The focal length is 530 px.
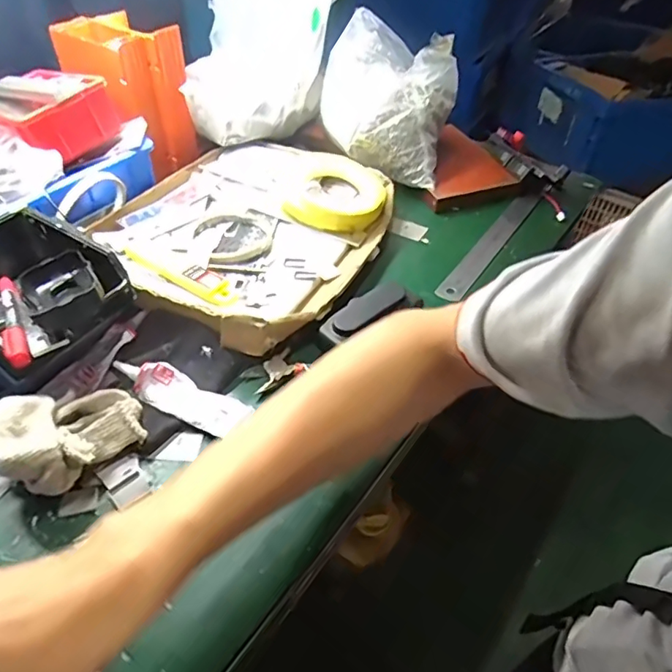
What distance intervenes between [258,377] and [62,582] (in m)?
0.233

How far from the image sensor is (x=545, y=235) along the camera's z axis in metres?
0.616

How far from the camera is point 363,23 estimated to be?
633 millimetres

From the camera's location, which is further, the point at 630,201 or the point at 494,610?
the point at 630,201

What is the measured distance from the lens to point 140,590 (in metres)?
0.227

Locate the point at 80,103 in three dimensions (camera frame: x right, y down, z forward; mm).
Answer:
(-243, -221, 497)

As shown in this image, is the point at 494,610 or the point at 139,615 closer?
the point at 139,615

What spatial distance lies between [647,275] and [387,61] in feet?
1.658

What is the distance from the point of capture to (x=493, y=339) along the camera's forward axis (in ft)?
0.947

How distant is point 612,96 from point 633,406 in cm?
133.8

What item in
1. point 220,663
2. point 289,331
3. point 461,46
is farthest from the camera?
point 461,46

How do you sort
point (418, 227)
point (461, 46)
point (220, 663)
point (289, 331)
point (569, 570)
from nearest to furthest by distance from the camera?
point (220, 663), point (289, 331), point (418, 227), point (569, 570), point (461, 46)

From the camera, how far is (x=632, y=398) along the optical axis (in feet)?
0.845

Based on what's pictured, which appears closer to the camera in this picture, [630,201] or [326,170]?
[326,170]

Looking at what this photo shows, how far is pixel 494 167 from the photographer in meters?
0.666

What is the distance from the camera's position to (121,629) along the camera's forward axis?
22.1 centimetres

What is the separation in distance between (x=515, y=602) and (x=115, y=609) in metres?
1.100

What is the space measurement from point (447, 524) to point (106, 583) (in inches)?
41.39

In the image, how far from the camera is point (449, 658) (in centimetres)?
111.0

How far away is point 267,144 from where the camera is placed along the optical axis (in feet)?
2.161

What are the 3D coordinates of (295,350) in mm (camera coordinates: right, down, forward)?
(-36, 13, 465)

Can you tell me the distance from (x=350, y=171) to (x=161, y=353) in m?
0.315

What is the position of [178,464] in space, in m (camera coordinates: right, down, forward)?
(-0.115, 0.094, 0.386)
